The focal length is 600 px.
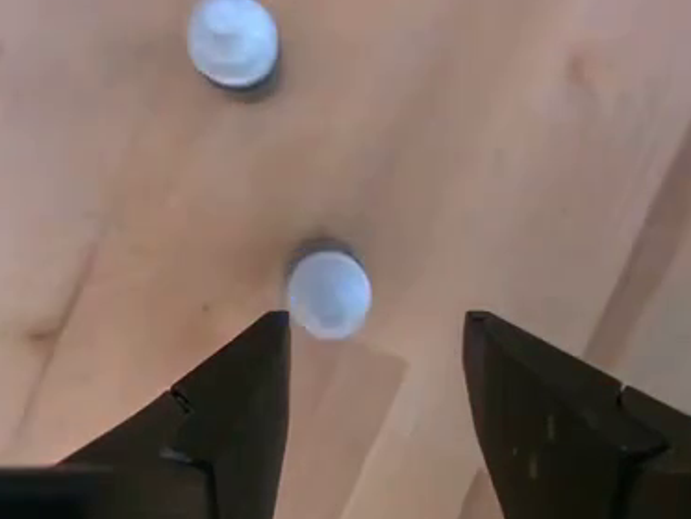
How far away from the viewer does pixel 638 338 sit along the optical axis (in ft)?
0.557

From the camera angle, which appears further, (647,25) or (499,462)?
(647,25)

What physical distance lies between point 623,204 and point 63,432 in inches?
6.39

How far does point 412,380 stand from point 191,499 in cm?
11.8

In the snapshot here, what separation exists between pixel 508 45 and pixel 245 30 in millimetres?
76

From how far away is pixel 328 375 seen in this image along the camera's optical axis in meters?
0.164

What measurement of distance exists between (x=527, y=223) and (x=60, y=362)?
0.129 metres

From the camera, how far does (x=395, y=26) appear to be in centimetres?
15.3

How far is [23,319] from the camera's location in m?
0.156

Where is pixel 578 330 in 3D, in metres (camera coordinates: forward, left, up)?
(0.168, -0.064, -0.020)

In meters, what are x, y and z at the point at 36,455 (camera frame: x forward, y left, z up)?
(0.161, 0.083, -0.052)

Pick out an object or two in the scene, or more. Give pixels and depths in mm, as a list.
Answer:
- white-capped bottle (326, 290): 125 mm

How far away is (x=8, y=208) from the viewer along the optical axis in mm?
152

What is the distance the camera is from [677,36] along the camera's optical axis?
15.9 cm

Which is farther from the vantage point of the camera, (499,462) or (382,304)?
(382,304)

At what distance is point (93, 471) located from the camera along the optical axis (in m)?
0.037

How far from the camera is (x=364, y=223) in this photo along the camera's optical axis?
159mm
